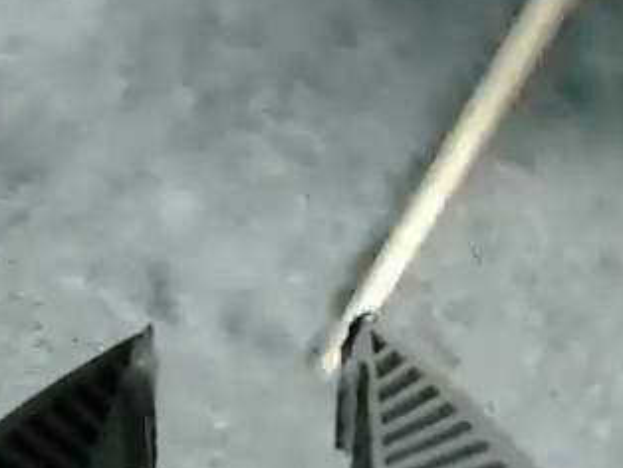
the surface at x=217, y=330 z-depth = 8 in
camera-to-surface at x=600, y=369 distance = 9 in
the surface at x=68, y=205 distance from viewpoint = 8 in
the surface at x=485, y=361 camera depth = 9 in
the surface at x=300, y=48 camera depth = 7 in
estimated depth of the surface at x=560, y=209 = 8 in
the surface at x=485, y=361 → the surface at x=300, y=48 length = 3 in
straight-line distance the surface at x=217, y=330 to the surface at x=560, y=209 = 3 in
